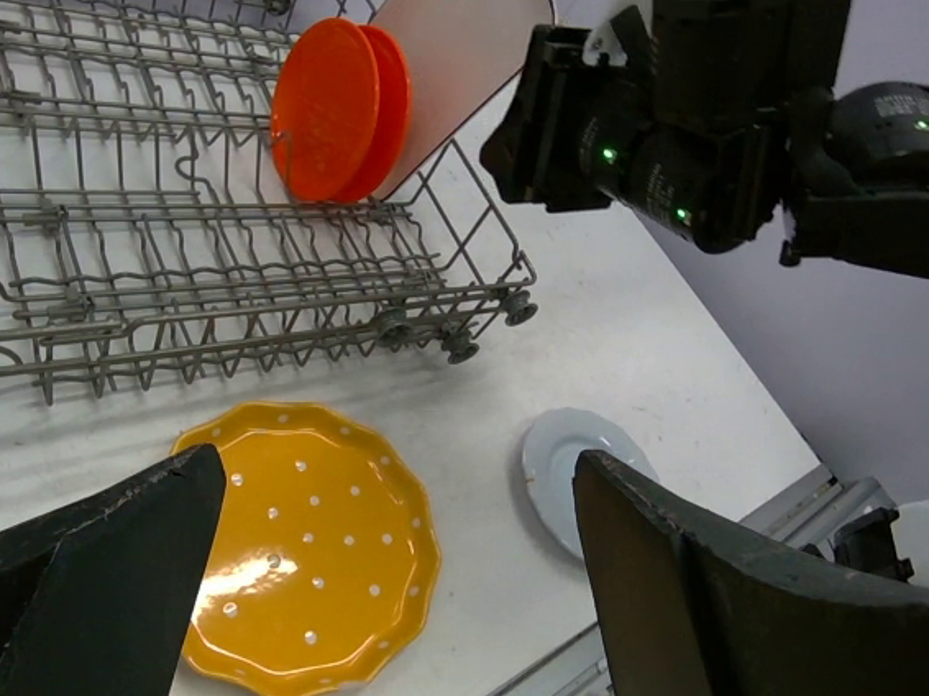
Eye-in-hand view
[request] If the robot picked up the white plate seen at (558, 434), which way would it have to carry it in the image to reach the orange plate seen at (325, 557), down or up?
[reply] down
[request] If the gripper stays perfectly still, does the orange plate seen at (325, 557) have to move to the right to line up with it?
[reply] Yes.
[request] In terms of the image's left and right, which way does the orange plate seen at (325, 557) go to reach the white plate seen at (558, 434)?
[reply] right
